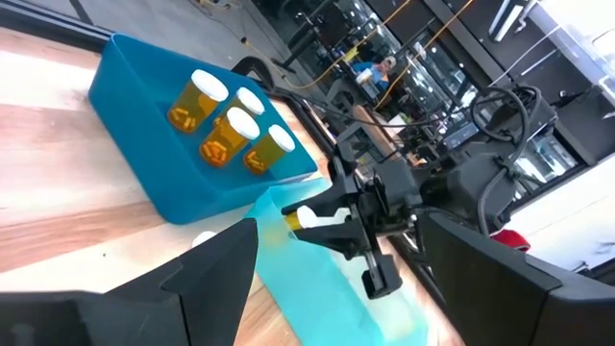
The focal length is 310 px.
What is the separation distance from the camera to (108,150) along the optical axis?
28.5 centimetres

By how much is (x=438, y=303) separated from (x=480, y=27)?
3.707m

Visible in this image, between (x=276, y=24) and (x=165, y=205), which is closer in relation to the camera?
(x=165, y=205)

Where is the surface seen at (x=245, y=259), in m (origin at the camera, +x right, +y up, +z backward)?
(-0.019, -0.024, -0.092)

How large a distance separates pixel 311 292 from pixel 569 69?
4218 mm

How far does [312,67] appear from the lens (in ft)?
12.108

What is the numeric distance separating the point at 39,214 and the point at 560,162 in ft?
14.252

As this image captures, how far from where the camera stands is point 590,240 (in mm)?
3311

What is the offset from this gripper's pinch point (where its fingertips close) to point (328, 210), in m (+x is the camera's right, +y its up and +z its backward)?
(0.010, -0.022, -0.254)

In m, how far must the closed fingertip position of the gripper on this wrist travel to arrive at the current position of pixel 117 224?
0.218

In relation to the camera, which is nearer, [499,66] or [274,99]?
[274,99]

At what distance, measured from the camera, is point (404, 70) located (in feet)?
11.315

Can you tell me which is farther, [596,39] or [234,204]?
[596,39]

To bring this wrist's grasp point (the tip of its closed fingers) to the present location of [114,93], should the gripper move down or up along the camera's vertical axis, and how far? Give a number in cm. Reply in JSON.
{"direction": "up", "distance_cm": 9.4}

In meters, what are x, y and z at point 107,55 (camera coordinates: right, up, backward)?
(-0.183, 0.108, -0.276)

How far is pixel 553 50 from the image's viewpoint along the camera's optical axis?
3262 millimetres

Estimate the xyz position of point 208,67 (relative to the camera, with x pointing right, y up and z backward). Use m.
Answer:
(-0.131, 0.139, -0.397)

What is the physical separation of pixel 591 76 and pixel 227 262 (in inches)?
172.82

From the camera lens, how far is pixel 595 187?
327.9 centimetres

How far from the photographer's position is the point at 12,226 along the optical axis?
0.195 m

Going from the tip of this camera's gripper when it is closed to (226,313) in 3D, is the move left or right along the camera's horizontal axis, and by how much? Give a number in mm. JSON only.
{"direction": "left", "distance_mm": 32}

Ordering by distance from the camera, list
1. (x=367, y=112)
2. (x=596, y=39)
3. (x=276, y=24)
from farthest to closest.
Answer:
(x=276, y=24) > (x=596, y=39) > (x=367, y=112)

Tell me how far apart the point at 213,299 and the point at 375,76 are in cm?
367.2

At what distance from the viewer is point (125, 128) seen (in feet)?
0.932

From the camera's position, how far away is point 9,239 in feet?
0.625

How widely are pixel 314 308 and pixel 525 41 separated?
4.132 m

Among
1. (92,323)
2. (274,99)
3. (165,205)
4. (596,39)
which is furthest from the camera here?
(596,39)
